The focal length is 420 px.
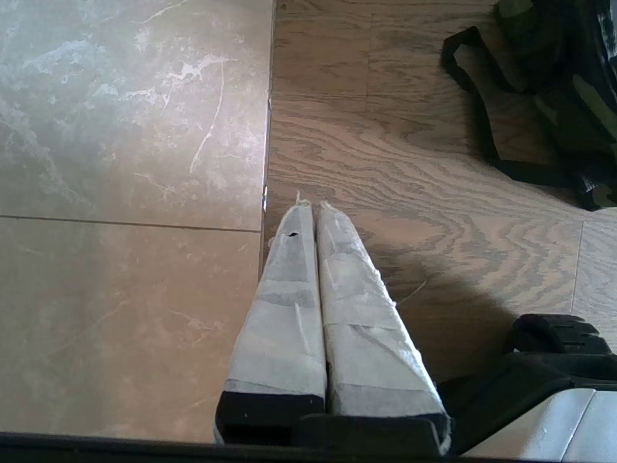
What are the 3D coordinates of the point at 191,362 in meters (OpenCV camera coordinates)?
(-0.162, 0.182, 0.560)

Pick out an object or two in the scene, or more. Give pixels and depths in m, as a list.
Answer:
- grey tile (54,193): 0.539 m

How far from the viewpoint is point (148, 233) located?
0.549 m

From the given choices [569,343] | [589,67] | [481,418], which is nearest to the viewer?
[481,418]

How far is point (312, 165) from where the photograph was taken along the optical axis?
55.9cm

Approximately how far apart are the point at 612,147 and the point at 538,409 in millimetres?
279

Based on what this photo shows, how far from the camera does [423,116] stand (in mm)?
560

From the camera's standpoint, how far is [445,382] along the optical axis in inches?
23.10

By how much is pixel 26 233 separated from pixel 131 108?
228 mm

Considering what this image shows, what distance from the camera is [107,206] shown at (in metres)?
0.544

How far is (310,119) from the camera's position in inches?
21.80

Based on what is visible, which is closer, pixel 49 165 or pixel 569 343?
pixel 569 343

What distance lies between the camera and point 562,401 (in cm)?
33.3

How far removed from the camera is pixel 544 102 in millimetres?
502

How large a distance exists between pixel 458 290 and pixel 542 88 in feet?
0.879

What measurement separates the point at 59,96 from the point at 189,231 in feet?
0.834

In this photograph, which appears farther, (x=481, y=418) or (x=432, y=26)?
(x=432, y=26)

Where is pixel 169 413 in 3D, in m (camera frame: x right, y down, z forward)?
(-0.194, 0.257, 0.562)
